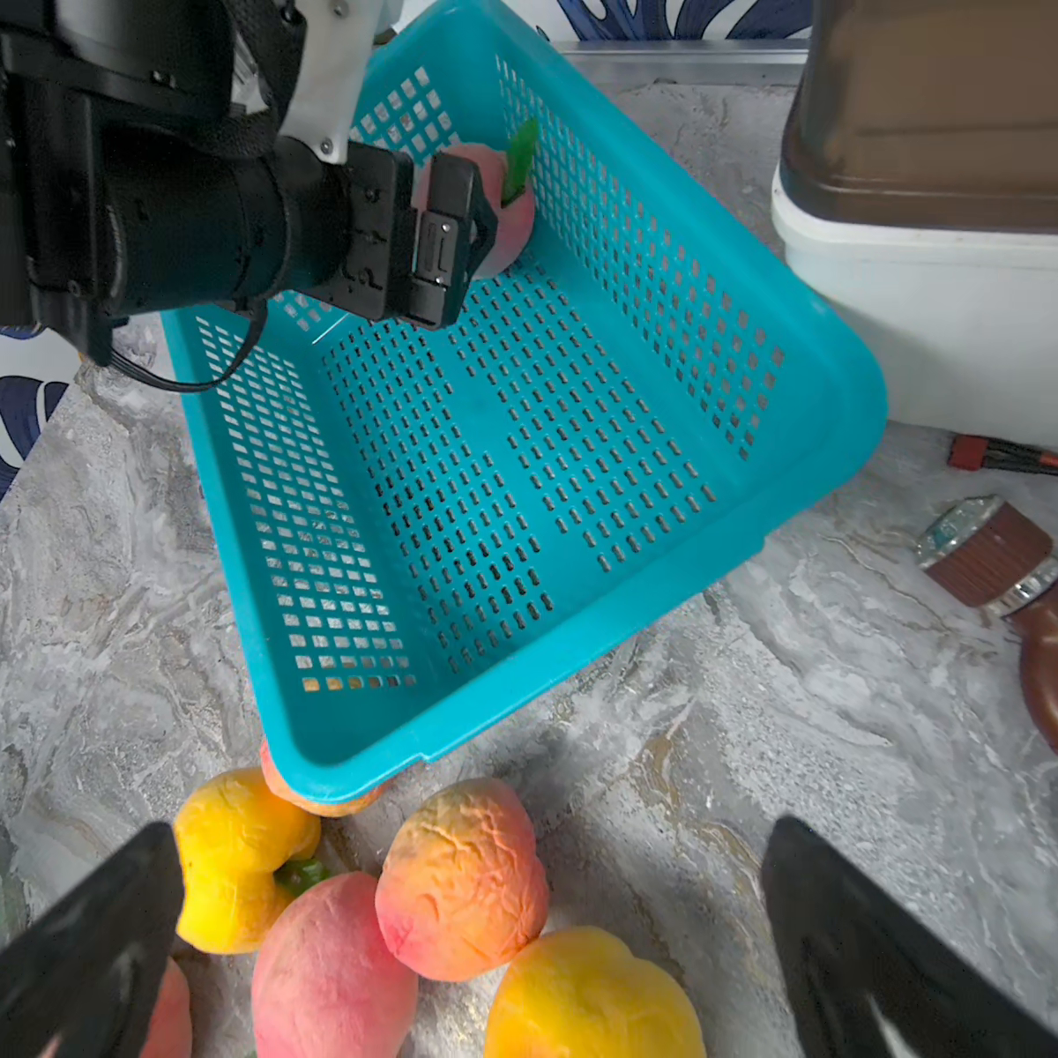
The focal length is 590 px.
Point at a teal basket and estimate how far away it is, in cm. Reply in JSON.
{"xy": [483, 490], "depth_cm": 35.7}
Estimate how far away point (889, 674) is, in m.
0.25
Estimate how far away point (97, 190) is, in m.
0.16
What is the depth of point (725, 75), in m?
0.39
